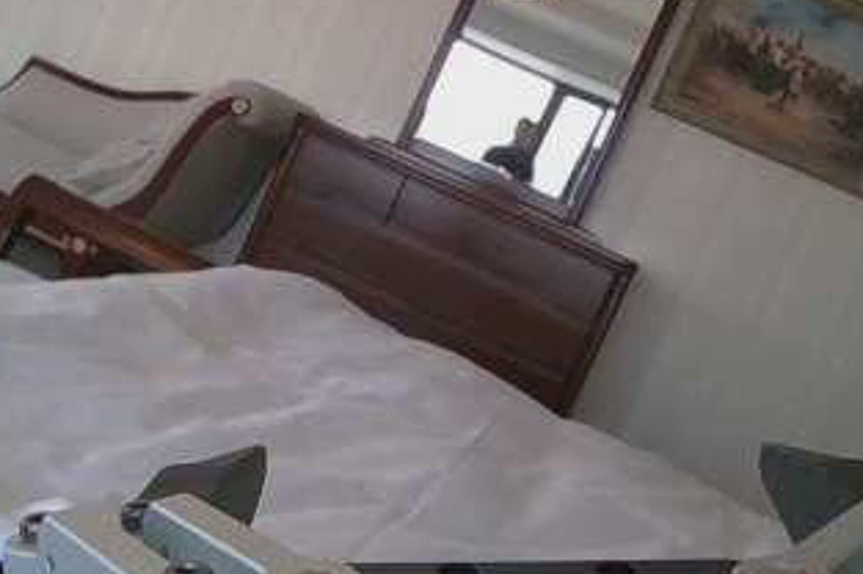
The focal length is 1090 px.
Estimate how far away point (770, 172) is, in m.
3.621
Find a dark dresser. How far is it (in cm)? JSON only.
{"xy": [481, 274], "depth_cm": 327.9}
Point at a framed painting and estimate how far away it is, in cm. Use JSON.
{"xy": [792, 67], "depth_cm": 360.8}
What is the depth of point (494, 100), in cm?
373.8
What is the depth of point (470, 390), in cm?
155.1
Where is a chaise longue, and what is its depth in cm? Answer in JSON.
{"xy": [15, 133], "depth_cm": 366.2}
